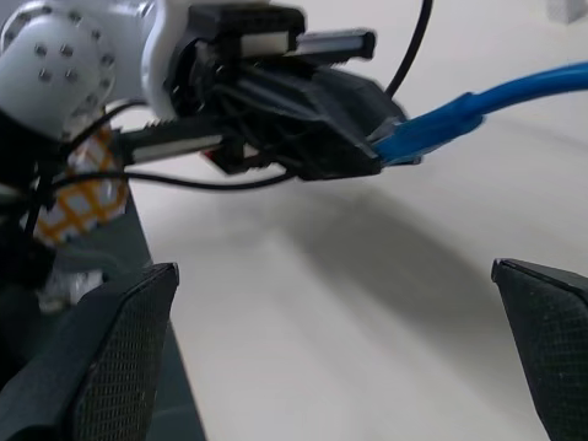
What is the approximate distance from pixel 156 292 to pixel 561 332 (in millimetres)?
70

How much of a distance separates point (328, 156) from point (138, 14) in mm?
149

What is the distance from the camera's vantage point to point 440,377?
0.196 metres

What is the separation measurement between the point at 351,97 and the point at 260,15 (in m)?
0.059

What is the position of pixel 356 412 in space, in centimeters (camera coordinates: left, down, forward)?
(-2.6, 8.0, 20.0)

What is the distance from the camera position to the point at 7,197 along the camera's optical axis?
0.264 meters

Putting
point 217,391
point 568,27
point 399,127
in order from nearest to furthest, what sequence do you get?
point 399,127, point 217,391, point 568,27

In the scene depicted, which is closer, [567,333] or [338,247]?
[567,333]

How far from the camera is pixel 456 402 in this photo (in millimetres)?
186

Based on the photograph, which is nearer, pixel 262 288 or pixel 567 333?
pixel 567 333

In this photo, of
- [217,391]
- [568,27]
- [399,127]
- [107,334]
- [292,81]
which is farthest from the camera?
[568,27]

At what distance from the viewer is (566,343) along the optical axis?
7.6 cm

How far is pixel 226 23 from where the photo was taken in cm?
16.9

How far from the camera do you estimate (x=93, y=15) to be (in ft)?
0.746

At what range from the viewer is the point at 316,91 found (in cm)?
14.8

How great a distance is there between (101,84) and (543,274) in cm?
22.3

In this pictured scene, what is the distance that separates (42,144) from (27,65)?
4.3cm

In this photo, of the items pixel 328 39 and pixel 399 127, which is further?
pixel 328 39

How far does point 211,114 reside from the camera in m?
0.189

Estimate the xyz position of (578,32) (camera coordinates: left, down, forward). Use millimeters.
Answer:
(-185, -122, 318)

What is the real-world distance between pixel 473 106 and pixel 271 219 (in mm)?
221

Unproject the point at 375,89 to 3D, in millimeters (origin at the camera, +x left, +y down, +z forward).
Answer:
(-24, -39, 145)

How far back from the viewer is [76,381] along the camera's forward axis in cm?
5.9
